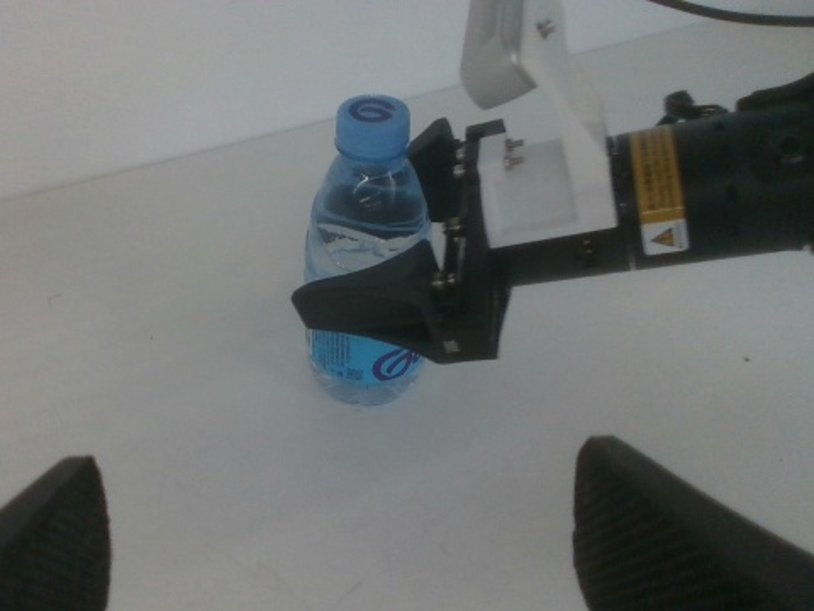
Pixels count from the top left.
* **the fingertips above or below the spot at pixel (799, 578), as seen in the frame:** above
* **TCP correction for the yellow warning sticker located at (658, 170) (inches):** right: 4.8, up: 0.6
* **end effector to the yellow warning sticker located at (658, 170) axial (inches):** 7.3
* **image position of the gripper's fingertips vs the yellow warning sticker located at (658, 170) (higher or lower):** lower
